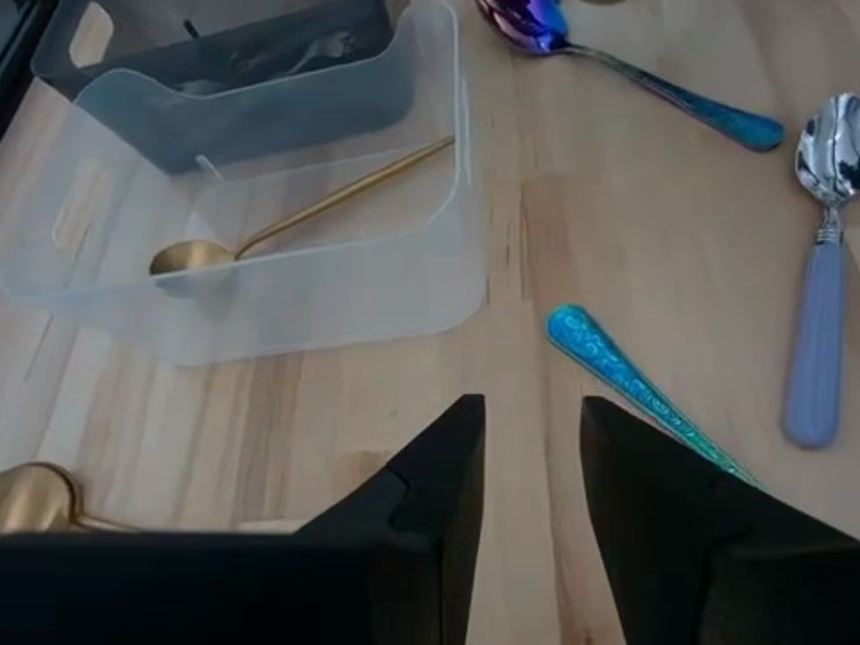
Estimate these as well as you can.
Input: Estimate how much forward motion is left before the fingertips draw even with the lavender handle at (823, 269). Write numbers in words.
Output: fourteen centimetres
Input: Is the teal handle at (640, 380) less than 9 centimetres away from the gripper tips or not?
Output: no
Input: Is the lavender handle at (823, 269) positioned to the left or right of the gripper in this frame?
Output: right
